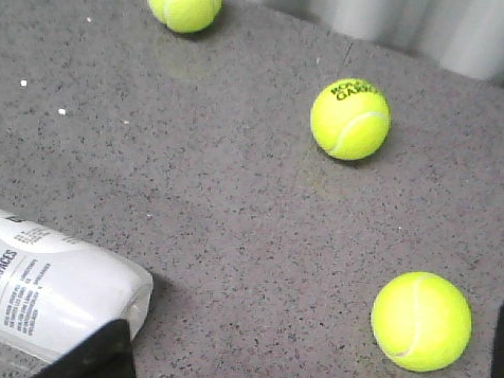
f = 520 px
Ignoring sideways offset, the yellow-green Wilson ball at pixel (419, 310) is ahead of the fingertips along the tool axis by 19.5 centimetres.
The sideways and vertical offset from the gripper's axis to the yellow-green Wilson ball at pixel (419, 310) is 7.0 centimetres to the right and 11.0 centimetres down.
